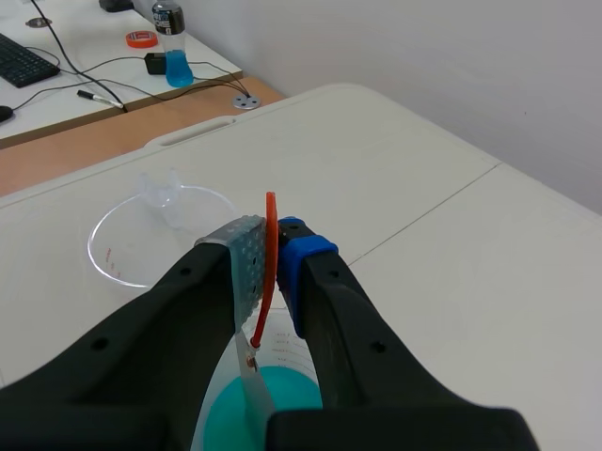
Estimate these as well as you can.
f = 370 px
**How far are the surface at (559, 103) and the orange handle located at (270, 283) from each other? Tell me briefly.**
Straight line: 556 mm.

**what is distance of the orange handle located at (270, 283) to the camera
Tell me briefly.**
Approximately 125 mm.

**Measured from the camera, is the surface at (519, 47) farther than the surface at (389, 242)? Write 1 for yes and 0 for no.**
1

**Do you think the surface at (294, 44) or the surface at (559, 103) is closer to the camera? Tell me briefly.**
Pretty sure it's the surface at (559, 103).

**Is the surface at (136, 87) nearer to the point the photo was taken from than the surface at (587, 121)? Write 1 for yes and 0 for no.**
0

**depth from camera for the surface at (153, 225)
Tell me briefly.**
356 mm from the camera.

